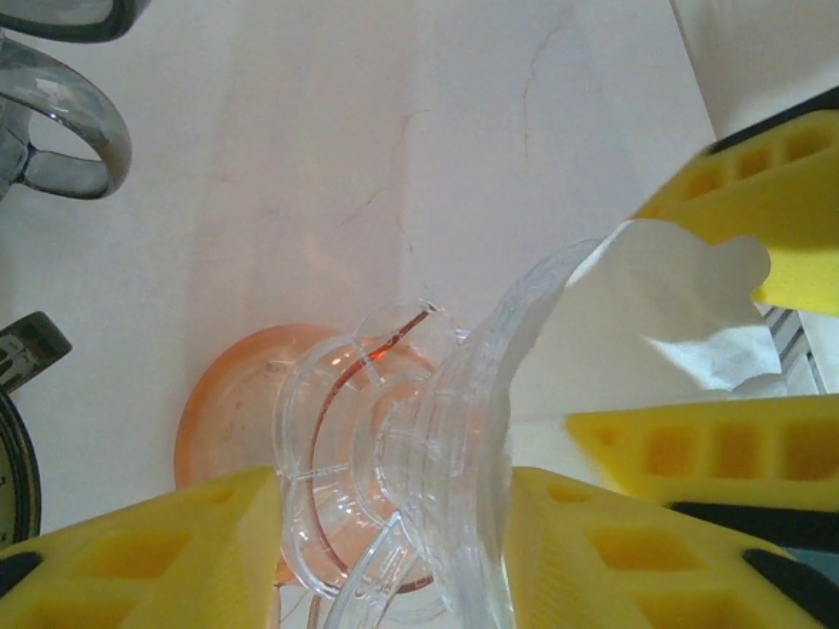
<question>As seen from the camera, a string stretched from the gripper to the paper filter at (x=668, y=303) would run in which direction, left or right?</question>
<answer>Right.</answer>
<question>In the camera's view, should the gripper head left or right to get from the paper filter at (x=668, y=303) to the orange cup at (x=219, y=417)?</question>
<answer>Left.</answer>
